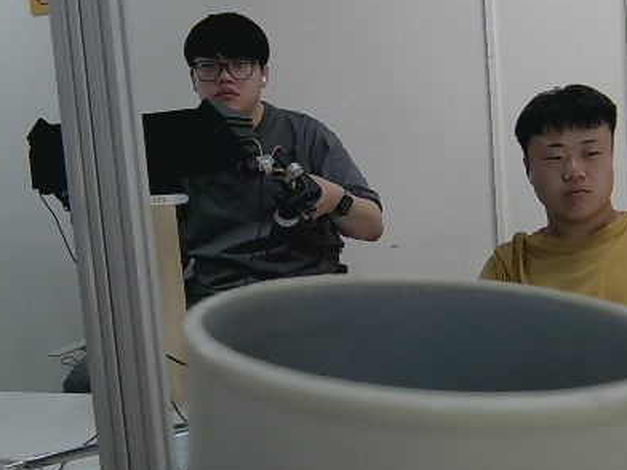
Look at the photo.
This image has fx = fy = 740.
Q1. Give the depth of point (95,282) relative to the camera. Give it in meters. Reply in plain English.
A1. Point (95,282) is at a depth of 0.636 meters.

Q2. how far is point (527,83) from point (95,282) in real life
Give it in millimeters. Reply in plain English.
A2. The segment joining point (95,282) and point (527,83) has a length of 1990 millimeters.

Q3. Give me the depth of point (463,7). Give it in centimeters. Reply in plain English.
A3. The depth of point (463,7) is 238.0 centimeters.

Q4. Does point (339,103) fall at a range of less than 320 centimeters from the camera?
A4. yes

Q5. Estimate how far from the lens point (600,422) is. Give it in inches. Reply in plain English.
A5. Relative to the camera, point (600,422) sits at a depth of 3.1 inches.

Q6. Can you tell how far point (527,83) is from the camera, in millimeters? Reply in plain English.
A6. The distance between the lens and point (527,83) is 2347 millimeters.

